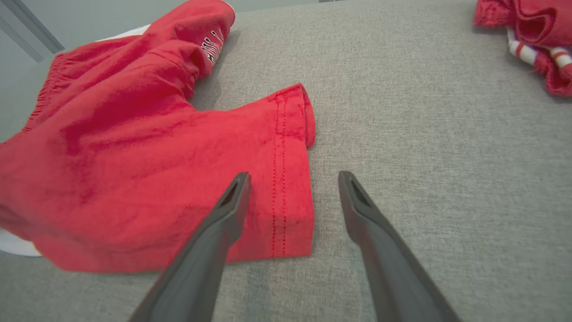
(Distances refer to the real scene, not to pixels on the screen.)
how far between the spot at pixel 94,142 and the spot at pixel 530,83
0.286 m
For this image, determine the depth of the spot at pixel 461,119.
0.139 m
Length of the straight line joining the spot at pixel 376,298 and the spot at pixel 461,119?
0.132 m
